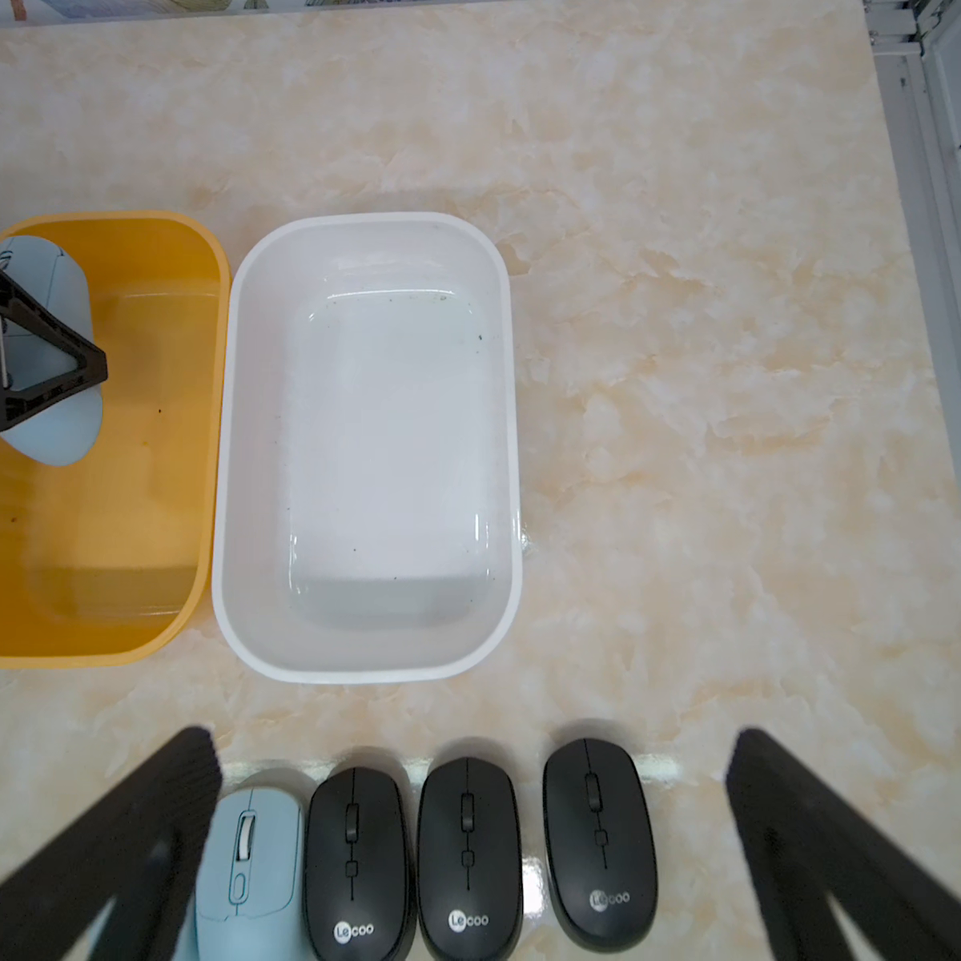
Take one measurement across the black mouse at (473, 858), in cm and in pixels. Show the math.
True size ≈ 5.6 cm
Edges: (417, 860), (520, 858)
Apparent size = √((520 - 417)² + (860 - 858)²) = 103 px
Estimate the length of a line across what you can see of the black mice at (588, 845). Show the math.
True size ≈ 5.7 cm
Edges: (547, 850), (652, 839)
Apparent size = √((652 - 547)² + (850 - 839)²) = 106 px
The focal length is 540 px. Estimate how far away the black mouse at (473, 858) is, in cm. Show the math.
Distance = focal length × true size / apparent size = 540 × 5.6 / 103 = 29.4 cm
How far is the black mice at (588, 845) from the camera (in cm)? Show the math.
Distance = focal length × true size / apparent size = 540 × 5.7 / 106 = 29.0 cm
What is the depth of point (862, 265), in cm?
37.5
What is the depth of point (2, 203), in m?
0.405
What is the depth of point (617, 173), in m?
0.394
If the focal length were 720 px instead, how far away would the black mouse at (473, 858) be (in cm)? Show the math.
Distance = focal length × true size / apparent size = 720 × 5.6 / 103 = 39.1 cm
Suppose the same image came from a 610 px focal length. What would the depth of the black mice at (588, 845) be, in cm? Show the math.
Distance = focal length × true size / apparent size = 610 × 5.7 / 106 = 32.8 cm
